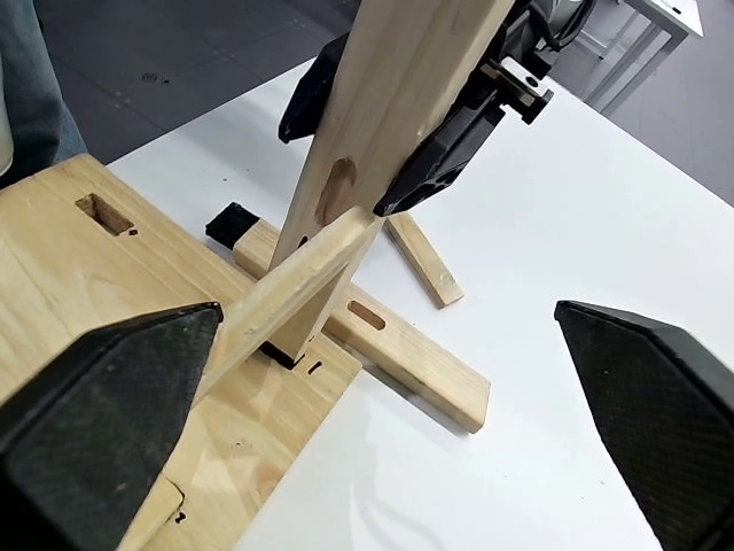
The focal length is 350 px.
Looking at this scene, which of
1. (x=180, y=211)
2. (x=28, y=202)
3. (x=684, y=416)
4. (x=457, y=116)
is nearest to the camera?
(x=684, y=416)

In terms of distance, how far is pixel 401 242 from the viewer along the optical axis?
31.9 cm

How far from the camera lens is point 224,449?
0.608 feet

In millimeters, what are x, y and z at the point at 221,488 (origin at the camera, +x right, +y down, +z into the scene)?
(-80, 99, 176)

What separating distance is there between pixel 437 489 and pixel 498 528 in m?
0.048

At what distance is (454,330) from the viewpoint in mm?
296

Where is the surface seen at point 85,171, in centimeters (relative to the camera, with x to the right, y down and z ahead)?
(-18.8, -7.7, 22.2)

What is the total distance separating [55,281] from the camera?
187 millimetres

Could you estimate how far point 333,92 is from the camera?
0.481ft

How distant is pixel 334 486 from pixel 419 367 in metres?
0.095

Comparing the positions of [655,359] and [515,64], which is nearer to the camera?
[655,359]

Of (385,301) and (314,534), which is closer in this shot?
(314,534)

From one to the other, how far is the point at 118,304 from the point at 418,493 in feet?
0.698

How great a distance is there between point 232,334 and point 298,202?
0.291 feet

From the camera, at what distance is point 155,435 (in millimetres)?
71

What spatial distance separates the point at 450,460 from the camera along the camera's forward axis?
245mm

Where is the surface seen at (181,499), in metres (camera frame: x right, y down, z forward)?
(-0.096, 0.100, 0.169)

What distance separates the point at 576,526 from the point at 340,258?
0.258 metres

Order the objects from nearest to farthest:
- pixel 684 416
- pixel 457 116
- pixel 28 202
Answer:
pixel 684 416 < pixel 457 116 < pixel 28 202

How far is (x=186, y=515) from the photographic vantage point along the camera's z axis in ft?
0.548

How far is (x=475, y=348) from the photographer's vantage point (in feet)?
0.966

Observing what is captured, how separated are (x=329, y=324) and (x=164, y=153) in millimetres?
209

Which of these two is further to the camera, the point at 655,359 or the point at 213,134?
the point at 213,134
